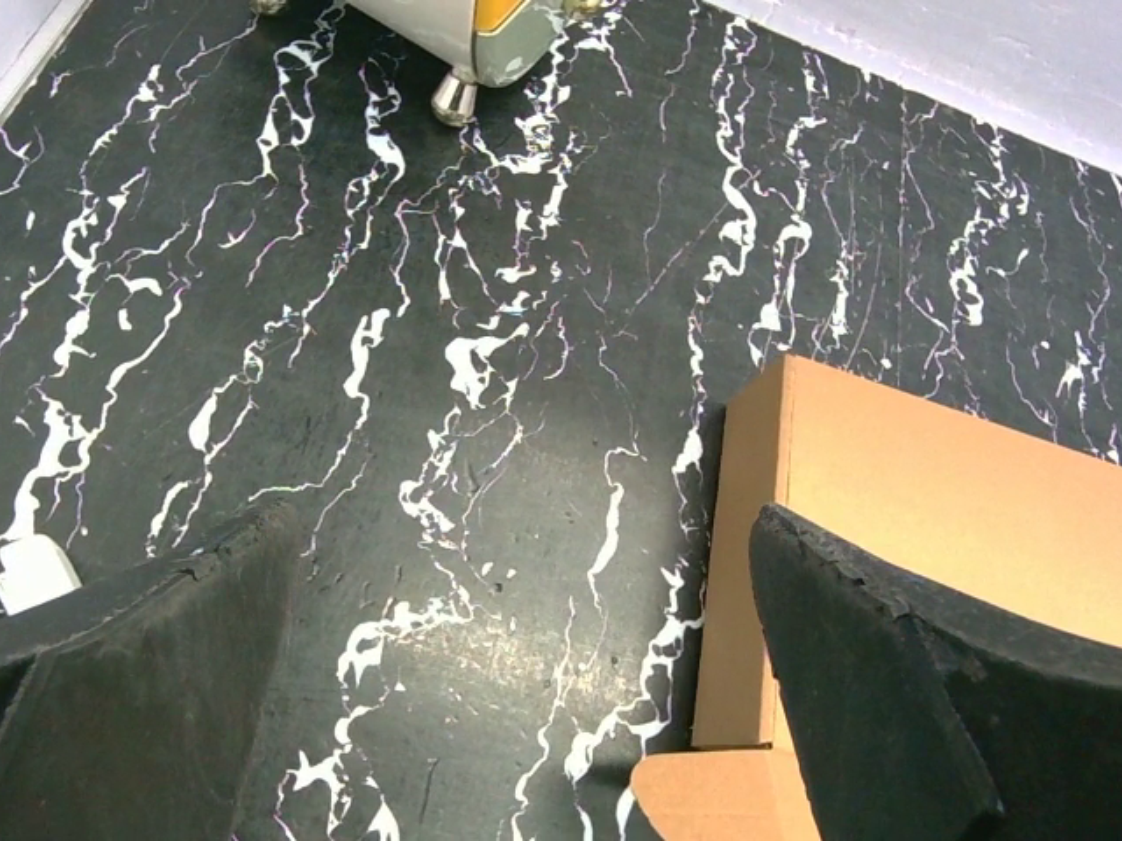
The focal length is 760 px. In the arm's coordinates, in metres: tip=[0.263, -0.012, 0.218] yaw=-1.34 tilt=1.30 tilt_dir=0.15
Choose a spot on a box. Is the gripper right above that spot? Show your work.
Box: at (1066, 538)
Spot straight below the gripper: (405, 651)
Gap right in the image ≈ 0.315 m
Gap up in the image ≈ 0.055 m
Image right, in the arm's axes = (cos(yaw), sin(yaw)) = (cos(-1.34), sin(-1.34)) = (0.229, -0.973)
Image up, in the arm's axes = (-sin(yaw), cos(yaw)) = (0.973, 0.229)
Move = gap right × image right + gap up × image up = 0.315 × (0.229, -0.973) + 0.055 × (0.973, 0.229) = (0.126, -0.294) m
Goal = tip + move = (0.263, -0.012) + (0.126, -0.294) = (0.389, -0.306) m
Length of the move = √(0.126² + (-0.294)²) = 0.320 m
Lined up (within 0.02 m)? 0.320 ≥ 0.02, so no
